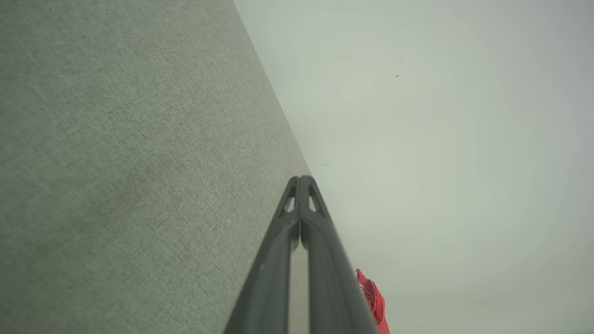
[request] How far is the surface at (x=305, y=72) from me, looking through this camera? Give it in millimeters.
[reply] 563
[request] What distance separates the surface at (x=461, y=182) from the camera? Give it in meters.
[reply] 0.678
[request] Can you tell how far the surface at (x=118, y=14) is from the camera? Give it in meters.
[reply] 0.178
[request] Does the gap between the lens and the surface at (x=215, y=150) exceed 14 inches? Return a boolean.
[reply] false
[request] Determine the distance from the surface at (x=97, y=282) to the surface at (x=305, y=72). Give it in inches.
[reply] 22.0
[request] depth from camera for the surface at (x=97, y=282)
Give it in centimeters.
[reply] 12.6
